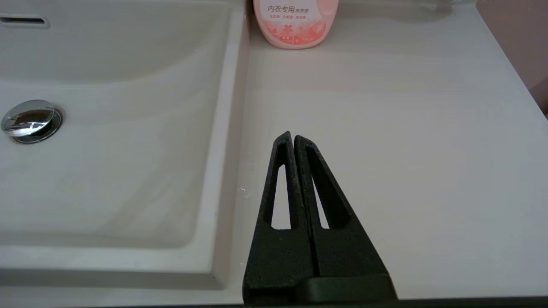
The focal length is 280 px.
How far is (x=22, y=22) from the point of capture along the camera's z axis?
0.375 metres

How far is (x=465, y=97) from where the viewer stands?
13.64 inches

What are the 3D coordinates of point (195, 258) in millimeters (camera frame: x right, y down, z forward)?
(-57, 74, 199)

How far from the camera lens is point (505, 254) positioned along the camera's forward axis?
0.251 meters

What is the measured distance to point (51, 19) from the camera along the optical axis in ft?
1.218

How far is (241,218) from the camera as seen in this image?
268mm

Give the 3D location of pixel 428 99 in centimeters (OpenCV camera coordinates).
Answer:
(19.5, -7.0, 34.3)

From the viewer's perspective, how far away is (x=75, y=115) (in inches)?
15.92

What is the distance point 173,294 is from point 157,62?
1.056 ft

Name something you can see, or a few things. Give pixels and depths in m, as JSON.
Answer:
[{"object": "pink bottle", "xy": [295, 23], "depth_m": 0.353}]

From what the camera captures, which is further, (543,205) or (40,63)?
(40,63)

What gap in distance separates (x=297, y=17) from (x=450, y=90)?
218 mm

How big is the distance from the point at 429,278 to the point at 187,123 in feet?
1.006

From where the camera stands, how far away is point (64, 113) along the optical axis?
0.406 metres

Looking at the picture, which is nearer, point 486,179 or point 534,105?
point 486,179

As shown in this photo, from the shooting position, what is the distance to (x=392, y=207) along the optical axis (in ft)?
0.896

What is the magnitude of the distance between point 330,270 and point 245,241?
19.8 centimetres

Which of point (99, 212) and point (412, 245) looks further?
point (99, 212)
